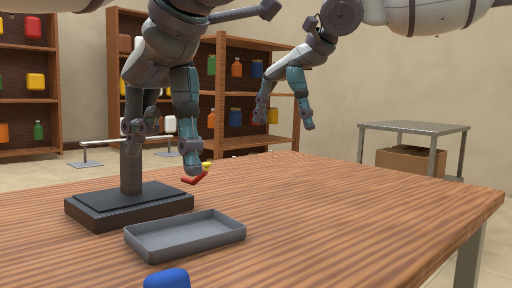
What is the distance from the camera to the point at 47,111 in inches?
204.28

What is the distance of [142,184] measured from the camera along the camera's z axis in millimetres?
1003

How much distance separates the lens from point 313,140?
581.2 centimetres

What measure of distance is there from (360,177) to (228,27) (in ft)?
19.947

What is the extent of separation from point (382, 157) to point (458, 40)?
2515mm

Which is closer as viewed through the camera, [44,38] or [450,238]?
[450,238]

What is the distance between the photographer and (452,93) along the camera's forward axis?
4373 millimetres

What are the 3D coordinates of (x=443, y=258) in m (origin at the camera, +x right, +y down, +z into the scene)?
(0.412, 0.252, 0.805)

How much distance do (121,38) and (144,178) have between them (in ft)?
15.898

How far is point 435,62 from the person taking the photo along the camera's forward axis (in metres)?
4.474

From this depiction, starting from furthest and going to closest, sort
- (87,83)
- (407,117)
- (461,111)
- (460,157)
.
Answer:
(87,83) → (407,117) → (461,111) → (460,157)

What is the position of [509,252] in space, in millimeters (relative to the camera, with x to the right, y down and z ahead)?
(1823, 780, 2633)

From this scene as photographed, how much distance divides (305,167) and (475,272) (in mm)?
707

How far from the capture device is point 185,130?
43.0cm

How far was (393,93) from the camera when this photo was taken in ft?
15.957

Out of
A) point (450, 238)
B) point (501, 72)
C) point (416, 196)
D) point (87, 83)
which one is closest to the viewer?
point (450, 238)

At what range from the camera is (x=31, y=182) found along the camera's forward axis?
3.906 meters

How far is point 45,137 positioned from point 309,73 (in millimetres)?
4008

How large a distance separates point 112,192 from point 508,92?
14.518 feet

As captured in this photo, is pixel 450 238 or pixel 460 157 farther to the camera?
pixel 460 157

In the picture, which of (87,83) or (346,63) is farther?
(87,83)

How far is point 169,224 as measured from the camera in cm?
81.6

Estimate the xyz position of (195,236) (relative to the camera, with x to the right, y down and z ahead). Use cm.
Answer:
(-13.0, 19.8, 78.4)
